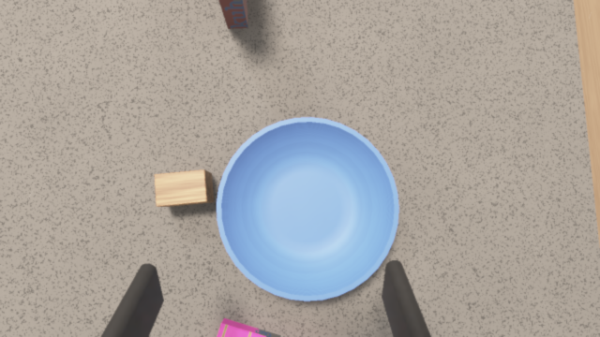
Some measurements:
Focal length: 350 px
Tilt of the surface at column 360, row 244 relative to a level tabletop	43°
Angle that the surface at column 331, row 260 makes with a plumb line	53°
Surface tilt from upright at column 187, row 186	90°
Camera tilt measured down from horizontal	83°
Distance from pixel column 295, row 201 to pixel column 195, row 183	7 cm
